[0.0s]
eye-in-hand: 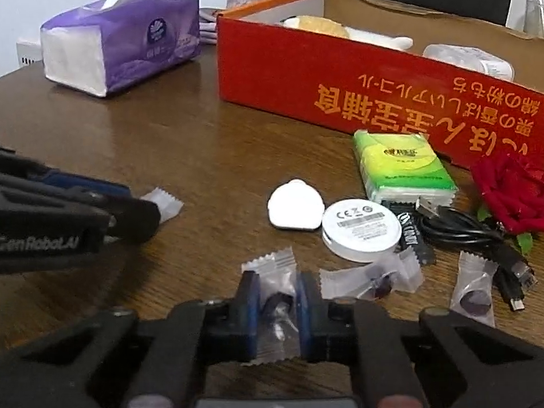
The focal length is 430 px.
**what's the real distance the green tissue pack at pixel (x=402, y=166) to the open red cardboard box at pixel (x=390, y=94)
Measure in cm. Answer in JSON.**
{"estimate_cm": 6.3}

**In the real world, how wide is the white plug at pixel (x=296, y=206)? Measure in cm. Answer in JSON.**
{"estimate_cm": 2.9}

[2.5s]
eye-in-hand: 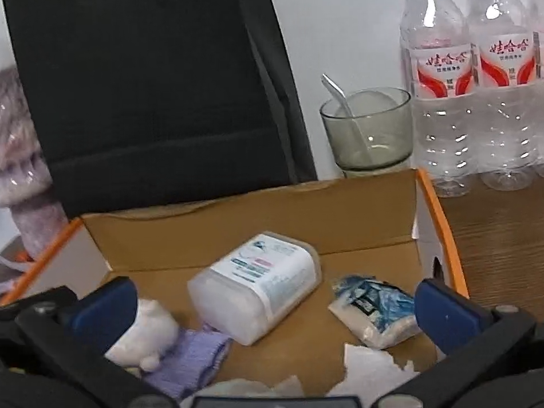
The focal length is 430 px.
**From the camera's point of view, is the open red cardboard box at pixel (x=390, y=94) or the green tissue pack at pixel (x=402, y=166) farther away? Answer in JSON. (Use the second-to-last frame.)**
{"estimate": "open red cardboard box"}

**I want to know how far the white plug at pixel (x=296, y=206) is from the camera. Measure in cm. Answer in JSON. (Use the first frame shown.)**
{"estimate_cm": 21.5}

